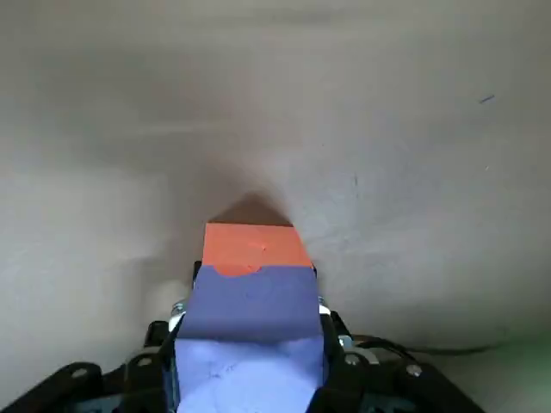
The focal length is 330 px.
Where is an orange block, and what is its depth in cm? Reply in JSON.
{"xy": [238, 249], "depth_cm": 19.3}
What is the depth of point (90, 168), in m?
0.208
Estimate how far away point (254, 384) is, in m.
0.124
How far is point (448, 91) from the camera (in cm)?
22.2
